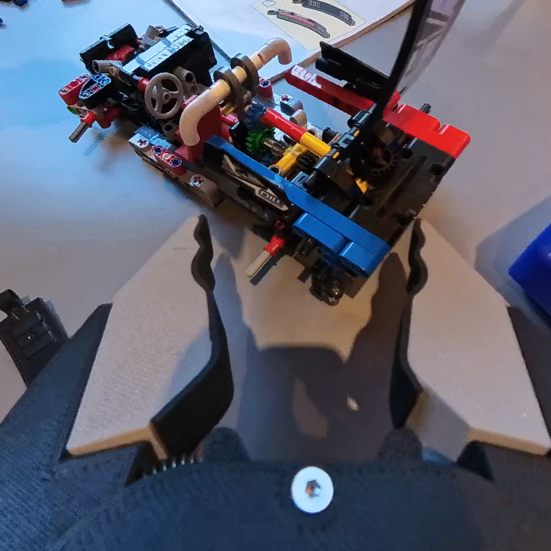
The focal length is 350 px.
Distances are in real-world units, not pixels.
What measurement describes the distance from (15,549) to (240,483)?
31mm

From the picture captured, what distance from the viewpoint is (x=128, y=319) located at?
89 millimetres

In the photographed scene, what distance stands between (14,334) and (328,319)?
0.157 meters

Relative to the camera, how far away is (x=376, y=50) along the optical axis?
24.8 cm

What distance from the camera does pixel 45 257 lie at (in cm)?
21.5

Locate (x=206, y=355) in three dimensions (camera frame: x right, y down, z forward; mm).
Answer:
(-14, 17, 78)

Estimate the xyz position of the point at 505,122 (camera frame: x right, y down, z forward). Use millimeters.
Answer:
(153, -102, 207)

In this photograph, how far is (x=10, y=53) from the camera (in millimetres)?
300

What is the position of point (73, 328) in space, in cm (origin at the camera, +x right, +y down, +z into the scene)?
(-10.3, 2.7, 19.5)

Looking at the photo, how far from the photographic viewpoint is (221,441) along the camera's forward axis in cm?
6.2

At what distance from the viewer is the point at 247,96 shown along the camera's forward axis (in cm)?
16.9

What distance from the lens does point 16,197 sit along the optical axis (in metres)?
0.237

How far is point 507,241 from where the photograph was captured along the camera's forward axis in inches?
6.96

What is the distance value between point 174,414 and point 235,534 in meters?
0.025

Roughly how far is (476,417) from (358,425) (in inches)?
4.04

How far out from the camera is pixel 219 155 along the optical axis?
16.4 centimetres
